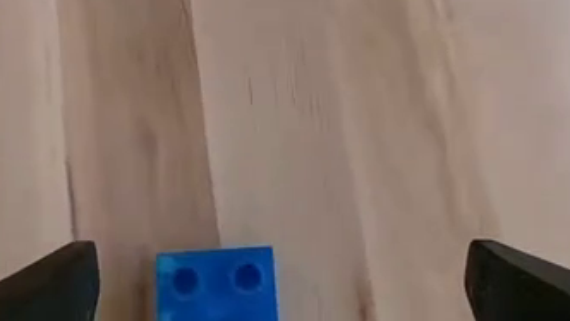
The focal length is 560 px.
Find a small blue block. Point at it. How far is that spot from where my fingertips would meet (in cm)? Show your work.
Where the fingertips would meet: pixel (290, 263), depth ≈ 10.9 cm
Small blue block: pixel (217, 308), depth ≈ 14.3 cm
Forward = object depth − fingertip depth = 14.3 − 10.9 = 3.4 cm
Right of the fingertips ≈ -1.5 cm
Down from the fingertips ≈ 1.7 cm
Distance = √(forward² + right² + down²) = √(3.4² + (-1.5)² + 1.7²) = 4.1 cm
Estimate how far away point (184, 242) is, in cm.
16.8
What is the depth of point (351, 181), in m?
0.174
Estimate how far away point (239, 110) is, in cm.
17.8
